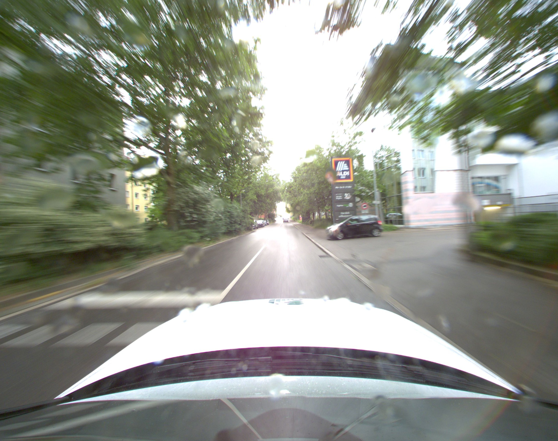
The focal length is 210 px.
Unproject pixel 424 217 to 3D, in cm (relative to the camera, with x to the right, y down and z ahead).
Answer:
(1368, -14, 2020)

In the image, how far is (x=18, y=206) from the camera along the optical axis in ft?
14.7

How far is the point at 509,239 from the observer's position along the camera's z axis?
19.0ft

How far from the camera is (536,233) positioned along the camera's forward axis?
4651mm

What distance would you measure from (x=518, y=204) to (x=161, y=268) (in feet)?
52.3

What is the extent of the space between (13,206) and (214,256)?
18.8 ft

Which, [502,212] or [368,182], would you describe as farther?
[368,182]

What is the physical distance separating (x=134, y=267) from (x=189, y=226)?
6.36m

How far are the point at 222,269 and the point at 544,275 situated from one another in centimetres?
760

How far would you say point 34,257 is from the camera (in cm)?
457

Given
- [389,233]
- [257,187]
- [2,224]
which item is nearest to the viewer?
[2,224]

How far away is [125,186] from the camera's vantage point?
2151 cm

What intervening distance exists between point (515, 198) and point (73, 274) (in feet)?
57.8

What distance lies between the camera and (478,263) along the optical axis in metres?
5.54

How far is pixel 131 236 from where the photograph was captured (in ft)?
23.1

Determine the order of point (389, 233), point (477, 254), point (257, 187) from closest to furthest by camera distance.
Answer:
1. point (477, 254)
2. point (389, 233)
3. point (257, 187)

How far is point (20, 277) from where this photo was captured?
430 cm

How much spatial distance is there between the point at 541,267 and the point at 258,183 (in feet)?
214

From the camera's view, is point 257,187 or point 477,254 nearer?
point 477,254

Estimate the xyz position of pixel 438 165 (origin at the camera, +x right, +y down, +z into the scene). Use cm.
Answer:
(1545, -531, 2076)

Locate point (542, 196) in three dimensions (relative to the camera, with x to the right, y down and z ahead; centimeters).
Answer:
(2727, -236, 2190)

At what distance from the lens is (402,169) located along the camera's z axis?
68.2 feet

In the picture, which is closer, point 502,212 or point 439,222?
point 502,212
